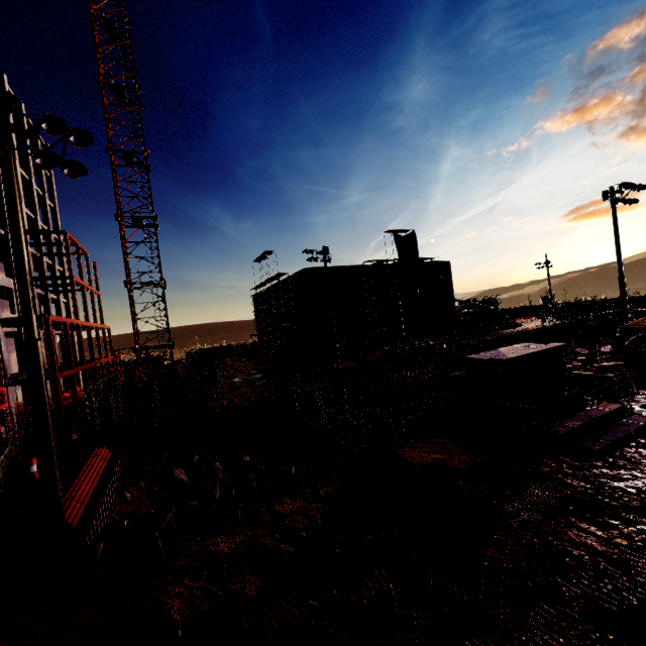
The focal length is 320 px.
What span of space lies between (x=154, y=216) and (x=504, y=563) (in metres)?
28.3

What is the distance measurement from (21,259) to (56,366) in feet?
57.3

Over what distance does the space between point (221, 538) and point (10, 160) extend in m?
11.0

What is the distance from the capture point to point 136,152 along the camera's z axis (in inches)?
975

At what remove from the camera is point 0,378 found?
16578 mm

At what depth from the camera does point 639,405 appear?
1390cm

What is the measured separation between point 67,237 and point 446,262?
4630cm

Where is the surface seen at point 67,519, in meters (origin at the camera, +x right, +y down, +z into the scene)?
(-7.41, 5.68, 9.35)

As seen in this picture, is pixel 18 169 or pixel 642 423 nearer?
pixel 642 423

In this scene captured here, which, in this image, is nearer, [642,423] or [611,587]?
[611,587]

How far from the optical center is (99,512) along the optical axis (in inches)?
461

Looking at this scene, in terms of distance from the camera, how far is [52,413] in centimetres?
2902

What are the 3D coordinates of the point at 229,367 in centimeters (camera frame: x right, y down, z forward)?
(-1346, 648, 4656)

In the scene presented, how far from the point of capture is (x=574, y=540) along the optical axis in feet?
23.4

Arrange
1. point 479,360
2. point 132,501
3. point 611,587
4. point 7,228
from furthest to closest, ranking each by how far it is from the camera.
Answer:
1. point 7,228
2. point 132,501
3. point 479,360
4. point 611,587

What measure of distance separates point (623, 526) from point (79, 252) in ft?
136

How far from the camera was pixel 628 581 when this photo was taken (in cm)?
589

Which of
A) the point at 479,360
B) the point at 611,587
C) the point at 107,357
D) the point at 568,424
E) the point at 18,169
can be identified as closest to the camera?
the point at 611,587

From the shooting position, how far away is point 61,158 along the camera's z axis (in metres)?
8.35

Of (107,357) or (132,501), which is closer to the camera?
(132,501)

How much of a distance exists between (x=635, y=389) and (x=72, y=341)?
5343 cm

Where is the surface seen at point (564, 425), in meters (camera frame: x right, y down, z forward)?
(8.25, 3.50, 11.02)

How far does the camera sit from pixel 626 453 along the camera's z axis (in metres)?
10.1
